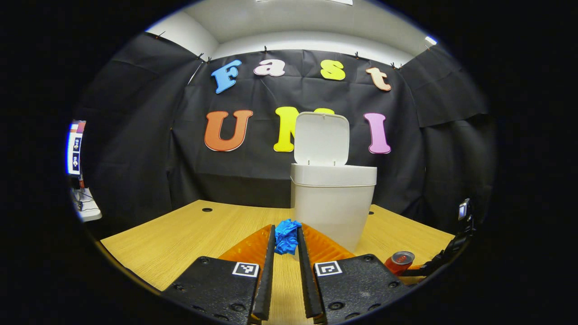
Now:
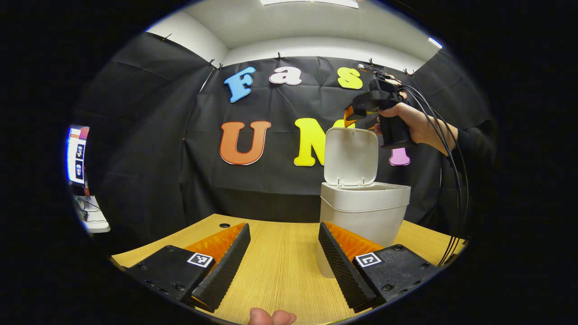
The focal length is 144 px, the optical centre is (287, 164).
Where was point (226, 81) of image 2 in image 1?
[213, 73]
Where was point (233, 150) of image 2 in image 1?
[216, 137]
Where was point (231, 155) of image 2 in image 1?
[215, 142]
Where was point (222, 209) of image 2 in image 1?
[206, 194]
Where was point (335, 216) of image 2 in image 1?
[296, 191]
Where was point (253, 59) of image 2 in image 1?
[240, 53]
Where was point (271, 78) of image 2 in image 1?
[255, 70]
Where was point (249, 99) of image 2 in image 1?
[233, 90]
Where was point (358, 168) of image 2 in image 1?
[329, 150]
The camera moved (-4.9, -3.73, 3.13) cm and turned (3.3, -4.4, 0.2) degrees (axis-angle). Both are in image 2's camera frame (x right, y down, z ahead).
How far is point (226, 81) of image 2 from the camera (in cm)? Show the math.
In image 1: (213, 73)
Lens distortion: too large to triangulate
Depth by eye ≈ 79.0 cm
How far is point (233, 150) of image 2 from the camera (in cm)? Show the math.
In image 1: (216, 137)
Lens distortion: too large to triangulate
Depth by eye ≈ 72.8 cm
